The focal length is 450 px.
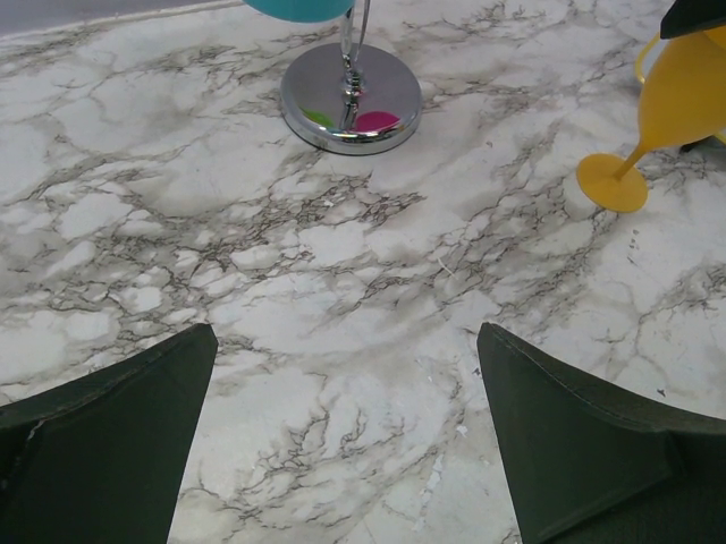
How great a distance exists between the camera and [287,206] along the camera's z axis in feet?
1.32

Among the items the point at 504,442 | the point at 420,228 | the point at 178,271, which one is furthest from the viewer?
the point at 420,228

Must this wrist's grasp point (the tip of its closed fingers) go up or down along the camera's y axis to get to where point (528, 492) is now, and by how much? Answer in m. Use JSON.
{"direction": "down", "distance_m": 0.033}

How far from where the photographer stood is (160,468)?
0.358 ft

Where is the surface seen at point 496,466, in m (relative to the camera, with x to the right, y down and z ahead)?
(0.094, 0.137, 0.319)

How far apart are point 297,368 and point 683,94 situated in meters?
0.36

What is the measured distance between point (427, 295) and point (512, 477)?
26.1 centimetres

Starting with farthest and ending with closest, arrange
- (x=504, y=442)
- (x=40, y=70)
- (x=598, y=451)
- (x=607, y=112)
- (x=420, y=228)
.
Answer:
(x=607, y=112)
(x=40, y=70)
(x=420, y=228)
(x=504, y=442)
(x=598, y=451)

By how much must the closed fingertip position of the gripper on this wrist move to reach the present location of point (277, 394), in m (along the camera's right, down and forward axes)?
(-0.059, 0.068, 0.178)

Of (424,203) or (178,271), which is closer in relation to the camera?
(178,271)

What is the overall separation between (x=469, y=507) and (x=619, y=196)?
1.097 feet

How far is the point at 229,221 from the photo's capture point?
1.276 ft

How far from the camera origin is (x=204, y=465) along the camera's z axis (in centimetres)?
30.1

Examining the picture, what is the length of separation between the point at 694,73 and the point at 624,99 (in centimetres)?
22.1

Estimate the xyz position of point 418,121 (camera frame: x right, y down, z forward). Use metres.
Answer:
(0.053, -0.160, 0.455)

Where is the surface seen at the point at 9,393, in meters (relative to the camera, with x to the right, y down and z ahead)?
(-0.251, 0.082, 0.309)

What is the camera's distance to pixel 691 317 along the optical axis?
1.287ft

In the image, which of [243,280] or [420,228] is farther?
[420,228]

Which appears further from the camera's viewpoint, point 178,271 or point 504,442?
point 178,271

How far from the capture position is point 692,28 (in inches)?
11.15

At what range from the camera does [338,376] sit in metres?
0.34

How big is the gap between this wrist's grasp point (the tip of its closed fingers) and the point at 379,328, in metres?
0.21

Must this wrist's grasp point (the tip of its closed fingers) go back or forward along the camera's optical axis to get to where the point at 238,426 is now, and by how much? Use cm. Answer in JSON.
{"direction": "forward", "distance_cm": 16.5}

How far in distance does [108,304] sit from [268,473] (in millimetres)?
181

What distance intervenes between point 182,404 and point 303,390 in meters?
0.21

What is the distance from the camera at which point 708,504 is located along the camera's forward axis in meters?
0.06

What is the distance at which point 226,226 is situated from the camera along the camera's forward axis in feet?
1.27
